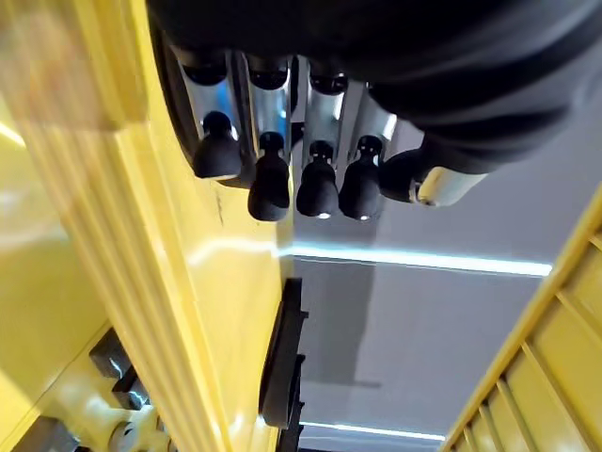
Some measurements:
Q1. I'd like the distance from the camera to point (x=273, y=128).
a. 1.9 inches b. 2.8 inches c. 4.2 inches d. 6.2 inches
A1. c.

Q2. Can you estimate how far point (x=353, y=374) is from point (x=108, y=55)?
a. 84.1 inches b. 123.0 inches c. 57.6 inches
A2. c.

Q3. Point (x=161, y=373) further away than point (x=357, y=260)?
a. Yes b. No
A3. b.

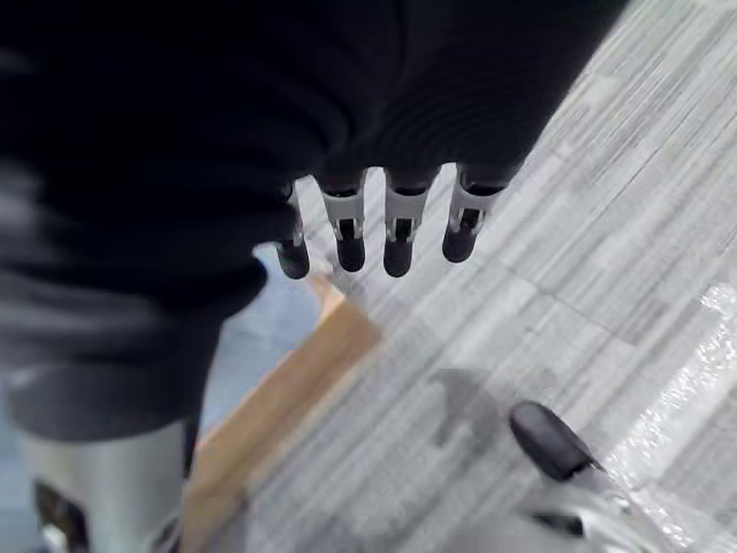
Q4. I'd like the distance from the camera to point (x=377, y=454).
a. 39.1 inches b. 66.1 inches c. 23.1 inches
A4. c.

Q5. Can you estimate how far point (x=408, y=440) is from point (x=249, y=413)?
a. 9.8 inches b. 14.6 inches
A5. a.

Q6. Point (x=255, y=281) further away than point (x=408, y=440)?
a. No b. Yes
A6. a.

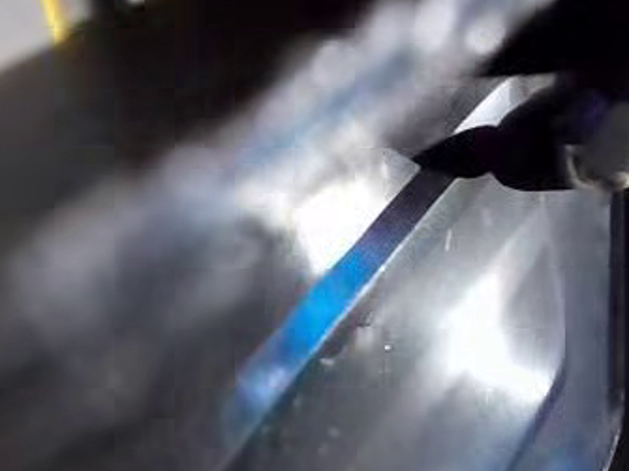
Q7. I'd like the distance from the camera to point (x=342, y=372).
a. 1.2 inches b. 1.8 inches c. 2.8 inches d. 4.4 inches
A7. d.

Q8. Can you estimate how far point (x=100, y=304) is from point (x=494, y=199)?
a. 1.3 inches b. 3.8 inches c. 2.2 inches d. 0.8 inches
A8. b.

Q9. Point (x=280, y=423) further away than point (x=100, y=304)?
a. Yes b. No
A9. a.

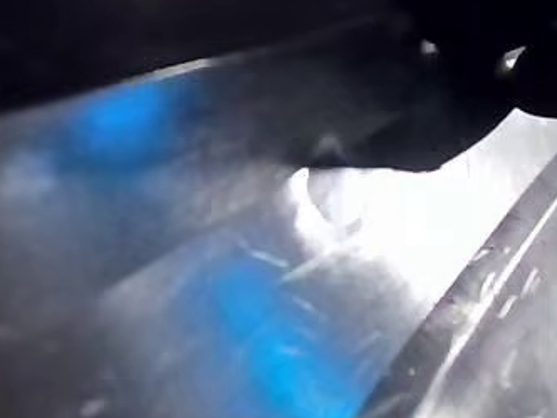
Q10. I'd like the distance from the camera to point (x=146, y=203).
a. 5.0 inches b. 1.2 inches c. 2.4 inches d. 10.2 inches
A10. c.

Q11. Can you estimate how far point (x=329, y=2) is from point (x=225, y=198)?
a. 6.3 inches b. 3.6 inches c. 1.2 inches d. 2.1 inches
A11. c.

